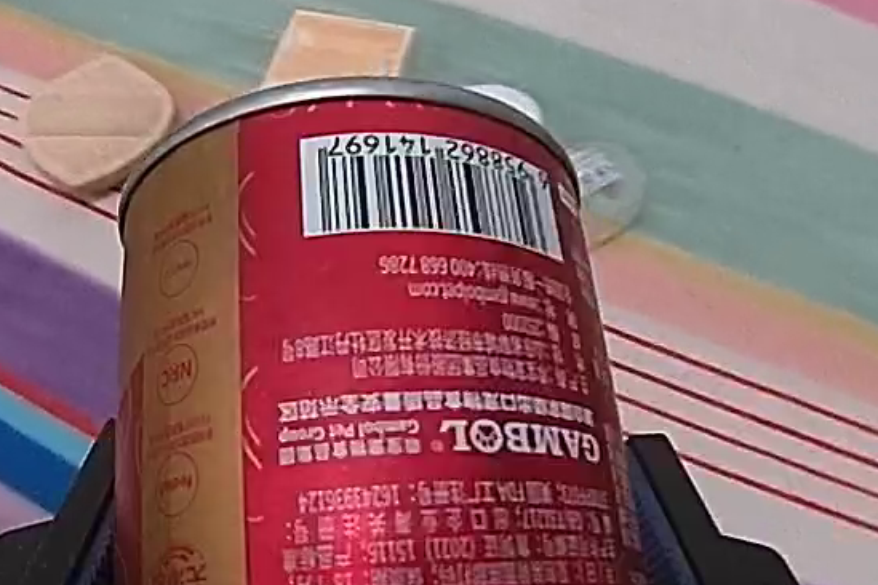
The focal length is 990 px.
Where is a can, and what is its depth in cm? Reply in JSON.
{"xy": [376, 539], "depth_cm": 7.5}
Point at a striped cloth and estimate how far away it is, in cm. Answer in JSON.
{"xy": [830, 293], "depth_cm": 36.1}
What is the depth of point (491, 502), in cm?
7.8
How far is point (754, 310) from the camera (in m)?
0.359
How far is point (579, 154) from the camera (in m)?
0.393
